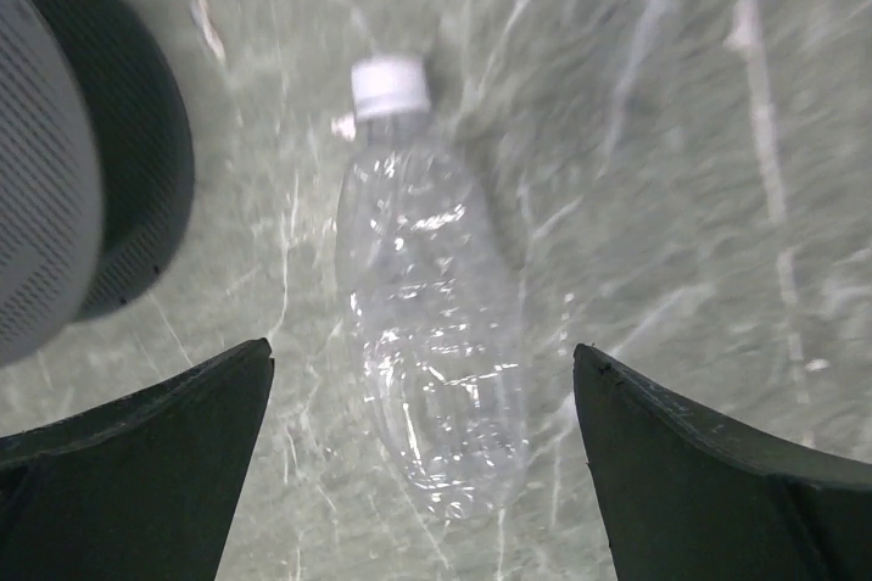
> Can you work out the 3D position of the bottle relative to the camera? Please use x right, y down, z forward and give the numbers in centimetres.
(-1.0, -0.9, 26.8)
